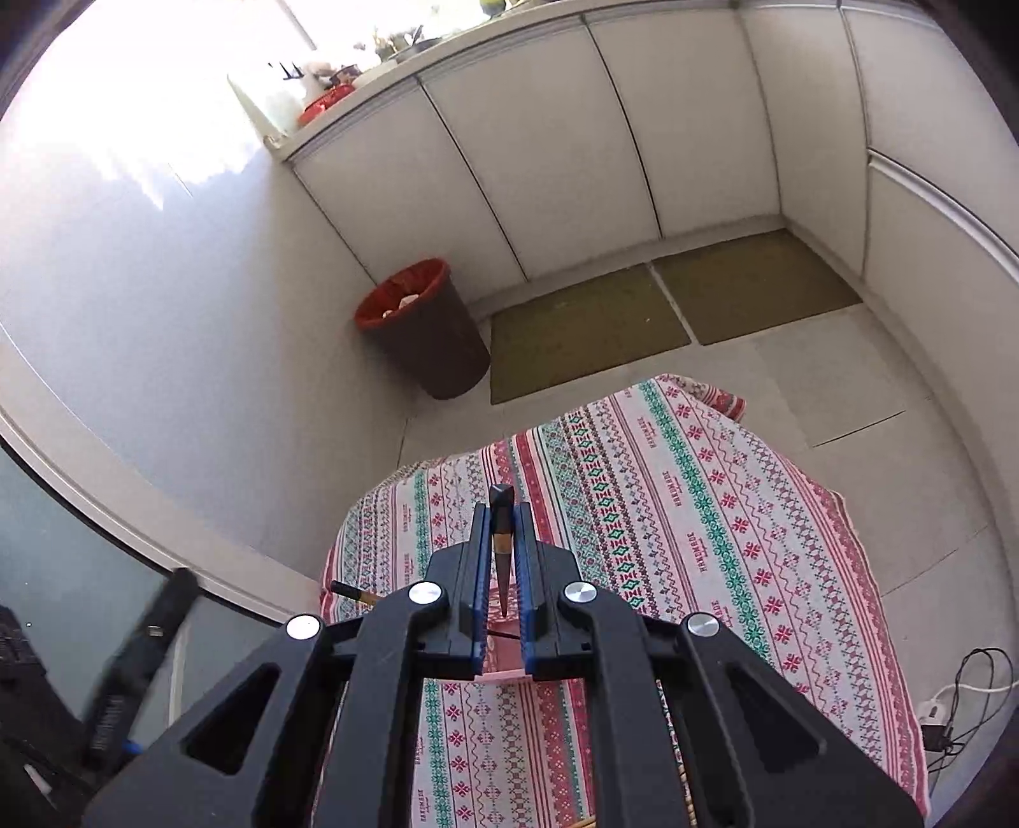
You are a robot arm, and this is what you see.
Turning the camera which way, left or right, would fail to move the patterned cloth @ (677,513) toward the centre of the frame? left
If the image were rotated a full 360 degrees, which side would the patterned cloth @ (677,513) be on, left or right? right
